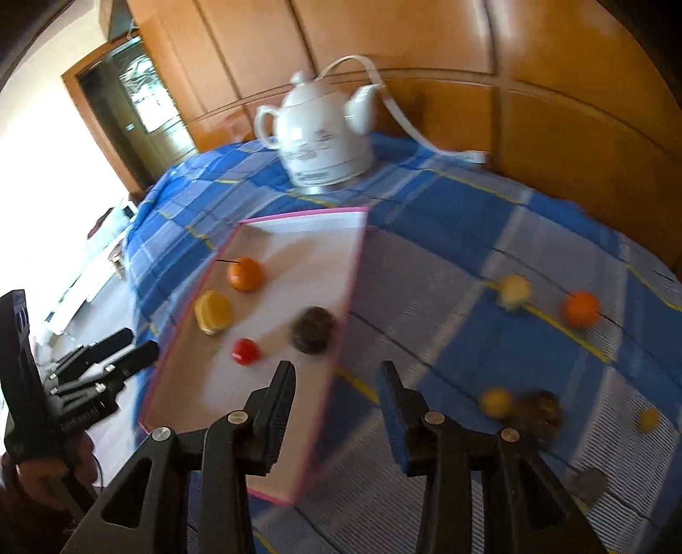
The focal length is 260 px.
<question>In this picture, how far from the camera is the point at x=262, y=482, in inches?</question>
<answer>Depth: 6.5 inches.</answer>
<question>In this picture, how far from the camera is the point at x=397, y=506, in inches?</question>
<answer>Depth: 5.4 inches.</answer>
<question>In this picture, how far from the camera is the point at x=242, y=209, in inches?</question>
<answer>Depth: 16.5 inches.</answer>
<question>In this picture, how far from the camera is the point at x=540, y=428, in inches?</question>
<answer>Depth: 4.9 inches.</answer>
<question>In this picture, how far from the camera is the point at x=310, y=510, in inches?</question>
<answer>Depth: 5.8 inches.</answer>
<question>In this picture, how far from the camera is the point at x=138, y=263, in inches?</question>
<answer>Depth: 18.2 inches.</answer>
